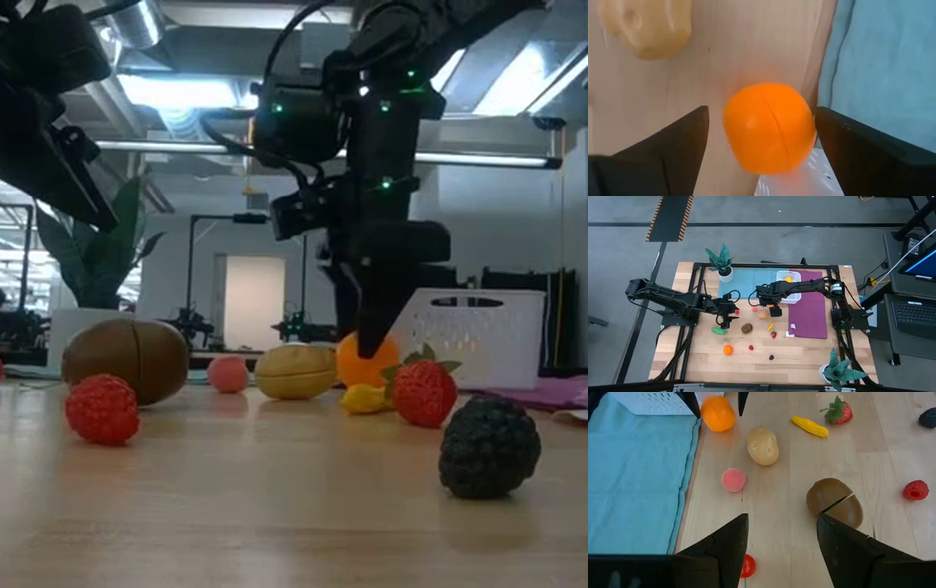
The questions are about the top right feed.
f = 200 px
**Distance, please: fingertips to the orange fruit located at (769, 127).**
0.9 cm

